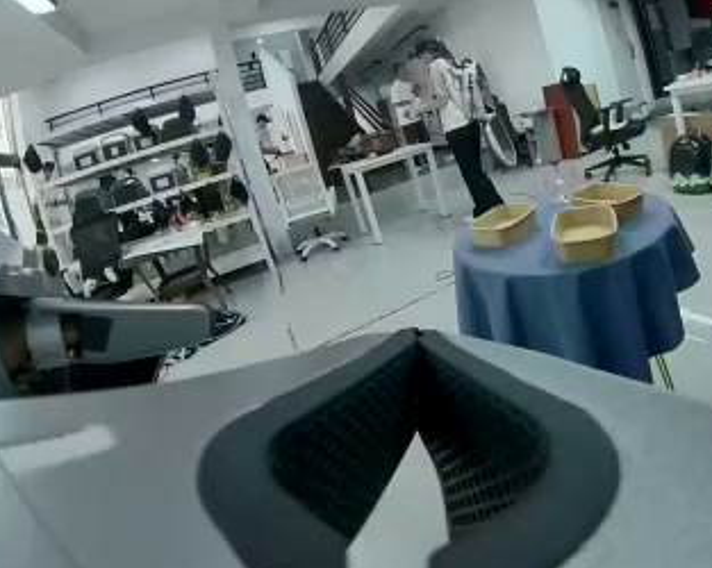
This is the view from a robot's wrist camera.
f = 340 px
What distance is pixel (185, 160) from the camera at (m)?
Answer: approx. 3.06 metres
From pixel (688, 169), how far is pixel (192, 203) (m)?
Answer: approx. 3.87 metres
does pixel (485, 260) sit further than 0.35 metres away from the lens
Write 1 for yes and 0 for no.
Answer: 1
